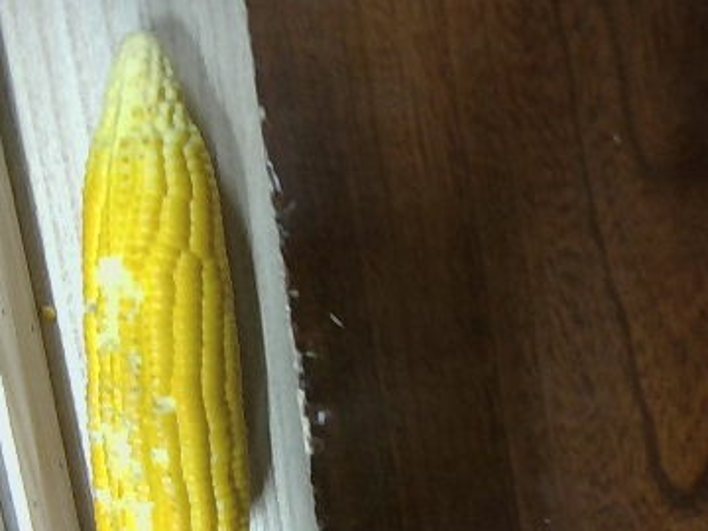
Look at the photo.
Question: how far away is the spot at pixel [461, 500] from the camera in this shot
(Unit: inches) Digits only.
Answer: 9.6

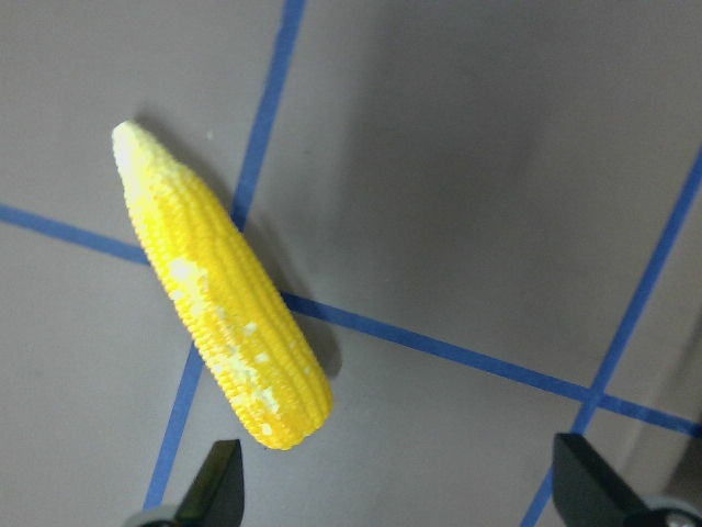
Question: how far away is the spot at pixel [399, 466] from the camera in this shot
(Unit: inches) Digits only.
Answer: 13.0

